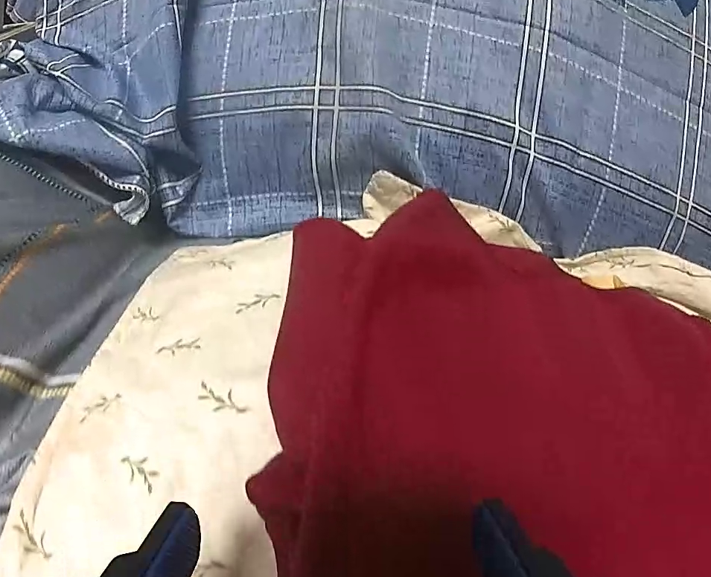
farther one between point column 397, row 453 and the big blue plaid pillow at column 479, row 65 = big blue plaid pillow at column 479, row 65
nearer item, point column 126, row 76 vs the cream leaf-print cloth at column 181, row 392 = cream leaf-print cloth at column 181, row 392
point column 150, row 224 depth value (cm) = 33.8
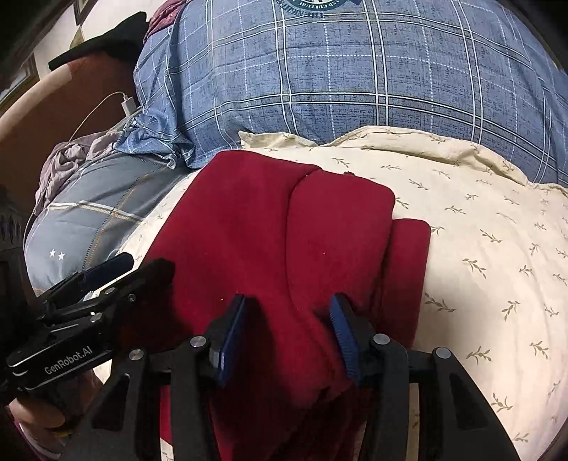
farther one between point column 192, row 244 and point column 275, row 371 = point column 192, row 244
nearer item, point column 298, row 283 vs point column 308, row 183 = point column 298, row 283
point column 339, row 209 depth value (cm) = 14.1
